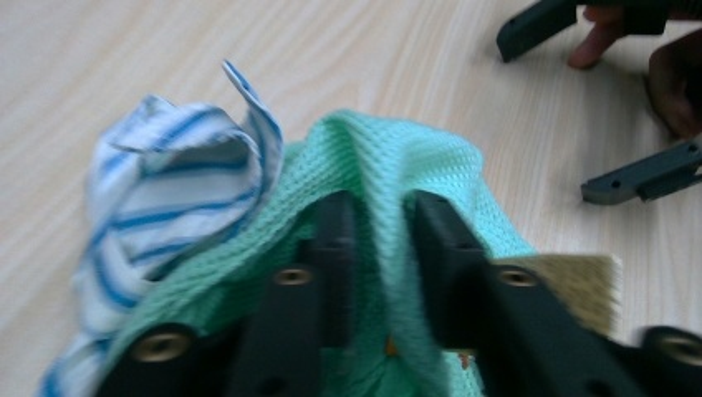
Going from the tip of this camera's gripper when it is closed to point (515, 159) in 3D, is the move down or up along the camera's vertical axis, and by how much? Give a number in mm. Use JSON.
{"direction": "up", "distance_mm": 26}

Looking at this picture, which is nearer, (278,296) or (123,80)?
(278,296)

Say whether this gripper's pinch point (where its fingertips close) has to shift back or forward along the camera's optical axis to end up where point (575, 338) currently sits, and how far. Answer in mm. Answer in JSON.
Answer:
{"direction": "back", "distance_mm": 60}

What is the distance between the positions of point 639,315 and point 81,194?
0.729ft

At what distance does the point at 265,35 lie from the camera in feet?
0.613

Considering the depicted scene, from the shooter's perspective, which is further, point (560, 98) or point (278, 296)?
point (560, 98)

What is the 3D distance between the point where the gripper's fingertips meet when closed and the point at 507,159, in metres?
0.092

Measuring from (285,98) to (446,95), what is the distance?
8.2 cm

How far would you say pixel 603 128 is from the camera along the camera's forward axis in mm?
194

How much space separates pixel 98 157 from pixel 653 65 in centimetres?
28.6

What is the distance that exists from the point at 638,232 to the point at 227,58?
210 mm

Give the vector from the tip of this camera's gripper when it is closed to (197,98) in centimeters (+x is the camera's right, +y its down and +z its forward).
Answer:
(-7.9, -5.3, 4.8)

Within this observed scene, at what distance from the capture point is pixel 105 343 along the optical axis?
0.302ft

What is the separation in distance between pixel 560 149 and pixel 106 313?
0.200m

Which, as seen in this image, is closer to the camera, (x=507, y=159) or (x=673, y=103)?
(x=507, y=159)

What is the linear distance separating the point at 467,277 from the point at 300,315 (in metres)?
0.035

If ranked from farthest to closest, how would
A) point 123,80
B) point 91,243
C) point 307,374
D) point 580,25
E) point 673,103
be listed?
point 580,25
point 673,103
point 123,80
point 91,243
point 307,374

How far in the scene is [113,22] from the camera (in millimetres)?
175

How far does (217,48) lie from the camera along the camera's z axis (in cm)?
17.7

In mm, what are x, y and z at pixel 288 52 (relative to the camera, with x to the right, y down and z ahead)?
(-32, -75, 184)

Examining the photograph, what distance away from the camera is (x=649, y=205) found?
0.568ft

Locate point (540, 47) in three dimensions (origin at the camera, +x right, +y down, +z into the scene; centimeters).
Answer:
(11.6, -9.3, 21.9)

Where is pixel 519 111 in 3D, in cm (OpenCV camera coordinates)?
(8.9, -4.6, 19.0)

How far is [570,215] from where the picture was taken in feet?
0.534

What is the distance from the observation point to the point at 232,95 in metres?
0.165

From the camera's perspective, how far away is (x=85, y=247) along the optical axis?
11.9cm

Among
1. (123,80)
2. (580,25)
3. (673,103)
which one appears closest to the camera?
(123,80)
